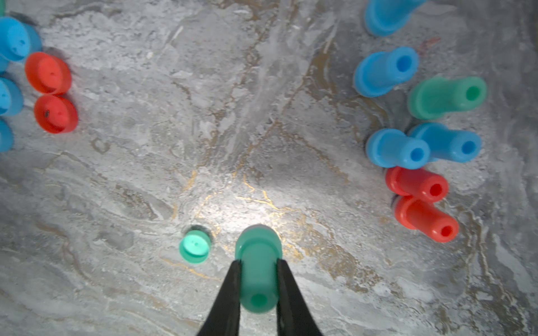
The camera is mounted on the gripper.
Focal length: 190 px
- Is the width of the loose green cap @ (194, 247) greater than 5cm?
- no
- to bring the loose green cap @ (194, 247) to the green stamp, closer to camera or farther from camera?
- closer
